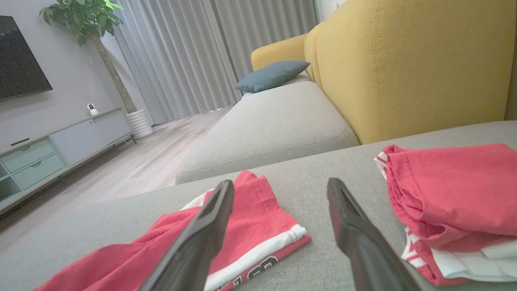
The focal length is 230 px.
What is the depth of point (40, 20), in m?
2.298
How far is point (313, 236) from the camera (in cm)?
24.7
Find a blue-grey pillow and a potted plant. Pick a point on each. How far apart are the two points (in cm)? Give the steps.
Blue-grey pillow: pixel (267, 77), depth ~ 164.6 cm
Potted plant: pixel (81, 12), depth ~ 255.4 cm
Offset across the image ~ 248.6 cm
Depth offset = 255.4 - 164.6 = 90.8 cm
Total distance = sqrt(offset across the image**2 + depth offset**2) = sqrt(248.6**2 + 90.8**2) = 264.7 cm
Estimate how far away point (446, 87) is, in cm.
47.9
